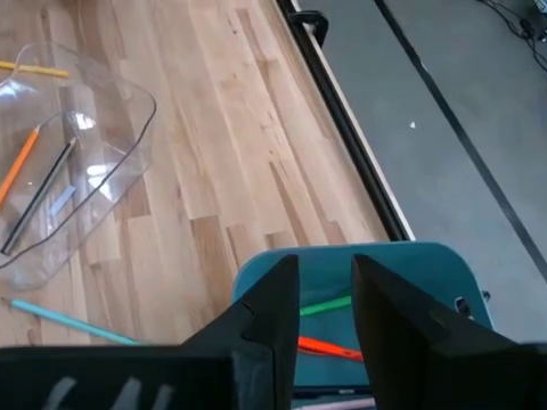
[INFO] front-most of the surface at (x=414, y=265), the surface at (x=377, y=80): the surface at (x=414, y=265)
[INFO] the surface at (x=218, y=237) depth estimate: 496 mm
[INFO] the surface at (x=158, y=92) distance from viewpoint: 581 mm
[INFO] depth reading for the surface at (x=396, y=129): 1976 mm
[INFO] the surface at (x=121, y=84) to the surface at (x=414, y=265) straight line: 496 mm
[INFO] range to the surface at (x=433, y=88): 2214 mm
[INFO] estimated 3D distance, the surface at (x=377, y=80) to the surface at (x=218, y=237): 1932 mm
